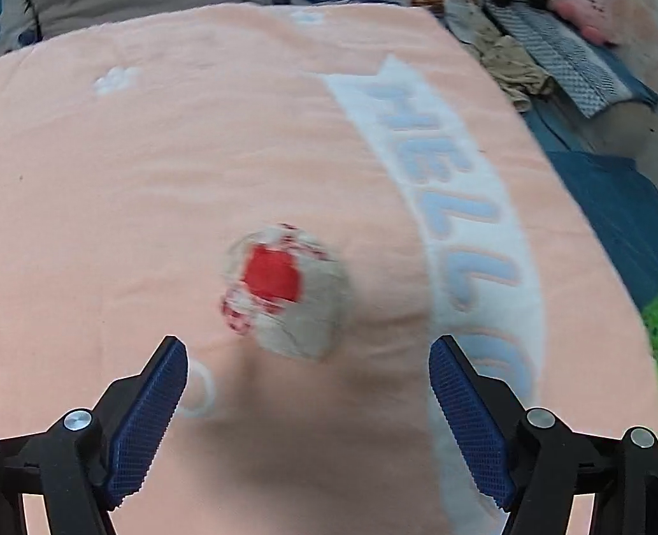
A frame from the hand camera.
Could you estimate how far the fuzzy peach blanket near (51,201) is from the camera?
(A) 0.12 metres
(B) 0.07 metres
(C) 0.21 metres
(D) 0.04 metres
C
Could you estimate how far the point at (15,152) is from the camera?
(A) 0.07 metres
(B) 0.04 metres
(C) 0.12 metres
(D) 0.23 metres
D
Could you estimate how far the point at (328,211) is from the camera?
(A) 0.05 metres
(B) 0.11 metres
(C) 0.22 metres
C
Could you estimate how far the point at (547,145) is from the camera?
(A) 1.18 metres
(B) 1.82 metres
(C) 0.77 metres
C
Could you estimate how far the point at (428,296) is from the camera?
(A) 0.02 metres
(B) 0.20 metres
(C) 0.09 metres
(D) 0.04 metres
B
